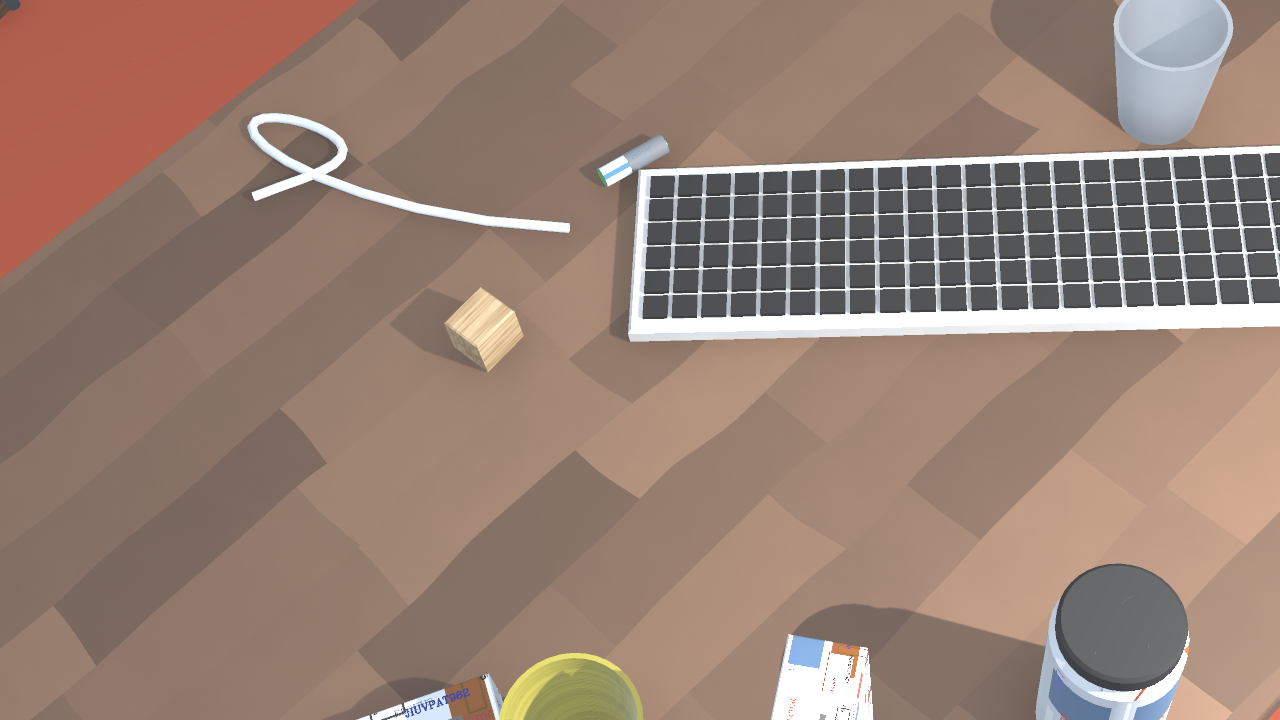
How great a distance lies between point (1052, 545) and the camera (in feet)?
3.470

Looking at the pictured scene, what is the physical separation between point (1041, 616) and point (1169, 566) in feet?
0.265

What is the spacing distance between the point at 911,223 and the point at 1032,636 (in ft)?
0.934

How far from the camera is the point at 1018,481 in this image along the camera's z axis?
1.081 m

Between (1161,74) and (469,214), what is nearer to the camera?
(1161,74)

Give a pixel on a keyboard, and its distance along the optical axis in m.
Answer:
[959, 245], 1.150 m

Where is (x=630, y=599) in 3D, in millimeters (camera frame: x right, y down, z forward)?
(-6, 144, 1077)

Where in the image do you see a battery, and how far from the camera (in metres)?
(633, 160), 1.224 metres

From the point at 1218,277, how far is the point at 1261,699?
26.9 centimetres

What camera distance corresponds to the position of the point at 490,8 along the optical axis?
4.356 ft

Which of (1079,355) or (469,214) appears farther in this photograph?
(469,214)

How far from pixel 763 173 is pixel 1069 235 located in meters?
0.204

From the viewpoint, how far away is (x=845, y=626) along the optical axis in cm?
105.0

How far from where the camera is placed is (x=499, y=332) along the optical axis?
115.2cm

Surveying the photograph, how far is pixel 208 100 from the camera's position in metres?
2.172

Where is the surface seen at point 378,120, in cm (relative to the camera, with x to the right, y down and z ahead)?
(-18.8, -17.2, 128.9)

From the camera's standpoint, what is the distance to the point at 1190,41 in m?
1.166

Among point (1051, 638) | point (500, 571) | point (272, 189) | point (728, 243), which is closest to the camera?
point (1051, 638)

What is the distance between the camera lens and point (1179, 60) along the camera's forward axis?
1.183m
